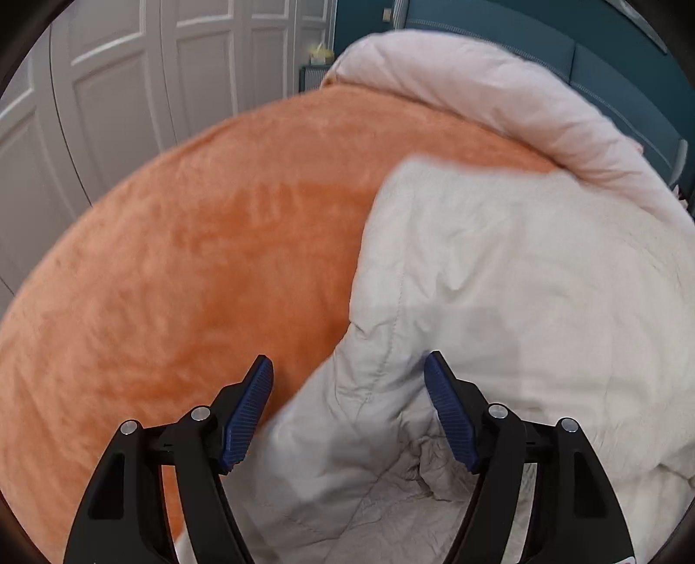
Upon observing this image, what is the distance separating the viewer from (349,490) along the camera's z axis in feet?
0.30

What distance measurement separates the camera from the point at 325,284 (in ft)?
0.50

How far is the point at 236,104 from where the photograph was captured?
2.966 feet

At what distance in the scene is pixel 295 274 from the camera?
154 mm

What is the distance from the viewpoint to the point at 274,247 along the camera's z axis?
16.6 centimetres

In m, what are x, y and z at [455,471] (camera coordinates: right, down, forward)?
(0.046, 0.079, 0.092)

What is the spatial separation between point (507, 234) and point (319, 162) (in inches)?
7.44

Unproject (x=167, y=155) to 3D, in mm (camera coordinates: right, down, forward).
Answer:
(-227, -171, 246)

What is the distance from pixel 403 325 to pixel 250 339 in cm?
7.5

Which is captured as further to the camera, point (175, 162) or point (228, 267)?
point (175, 162)

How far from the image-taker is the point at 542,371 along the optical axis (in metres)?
0.11

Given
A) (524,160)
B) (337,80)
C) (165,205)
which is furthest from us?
(337,80)

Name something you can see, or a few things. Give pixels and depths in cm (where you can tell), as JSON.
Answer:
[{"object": "teal wall", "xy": [608, 57]}, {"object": "orange bedspread", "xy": [183, 269], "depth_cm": 14.6}, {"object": "pale duvet", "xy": [500, 100], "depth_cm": 45.9}]

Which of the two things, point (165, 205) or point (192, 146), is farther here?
point (192, 146)

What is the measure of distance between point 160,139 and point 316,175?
2.966ft

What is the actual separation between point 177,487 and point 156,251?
0.15 metres

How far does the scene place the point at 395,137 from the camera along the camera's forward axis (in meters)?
0.33

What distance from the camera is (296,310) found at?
140mm
